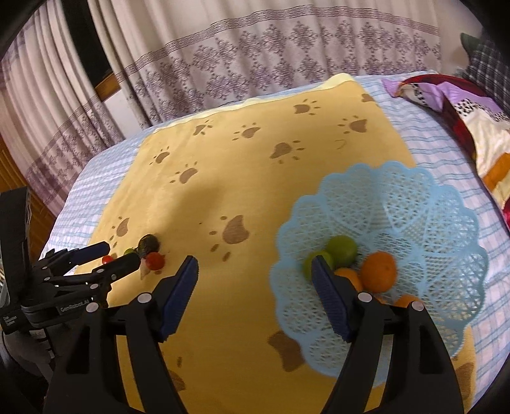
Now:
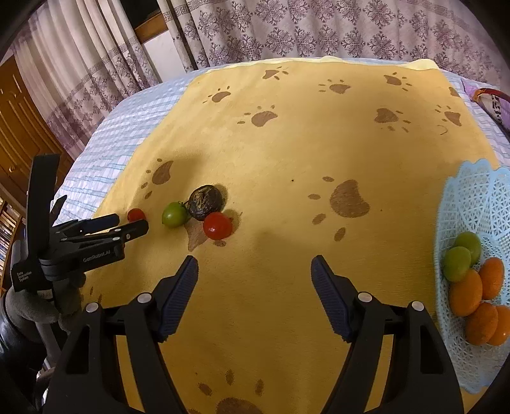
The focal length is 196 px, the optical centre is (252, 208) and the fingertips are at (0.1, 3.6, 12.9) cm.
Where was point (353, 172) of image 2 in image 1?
[242, 208]
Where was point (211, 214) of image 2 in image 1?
[150, 254]
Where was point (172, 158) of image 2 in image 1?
[128, 215]
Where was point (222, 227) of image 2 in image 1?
[159, 261]
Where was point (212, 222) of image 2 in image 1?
[152, 259]
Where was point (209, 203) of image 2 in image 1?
[148, 246]
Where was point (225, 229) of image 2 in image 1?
[160, 262]
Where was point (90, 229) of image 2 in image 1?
[78, 260]
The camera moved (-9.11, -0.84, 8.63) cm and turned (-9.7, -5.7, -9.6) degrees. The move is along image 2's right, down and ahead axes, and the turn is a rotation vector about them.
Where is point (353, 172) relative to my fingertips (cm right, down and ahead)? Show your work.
Match in image 1: (242, 208)
Lens distortion: too large to triangulate
Depth by eye ≈ 18.8 cm
Right of the camera ≈ 10.8 cm
Down from the camera ≈ -4.0 cm
Offset = (right, down, depth) − fingertips = (10.8, -4.0, 18.8) − (0.1, 3.6, 12.9) = (10.7, -7.6, 5.9) cm
Between the fingers? no
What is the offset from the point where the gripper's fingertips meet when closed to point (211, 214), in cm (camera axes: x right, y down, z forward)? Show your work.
Match in image 1: (150, 254)
Lens distortion: too large to triangulate
Depth by eye ≈ 19.1 cm
Right of the camera = (x − centre x) × depth / focal length = (211 − 252) × 19.1 / 196 = -4.0 cm
Down from the camera = (y − centre y) × depth / focal length = (214 − 208) × 19.1 / 196 = 0.6 cm
Offset = (right, down, depth) − fingertips = (-4.0, 0.6, 19.1) − (0.1, 3.6, 12.9) = (-4.1, -3.0, 6.2) cm
Between the fingers? no
